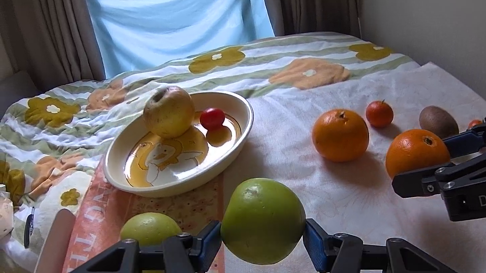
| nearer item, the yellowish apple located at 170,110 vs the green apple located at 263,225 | green apple |
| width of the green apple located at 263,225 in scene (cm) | 4.3 |
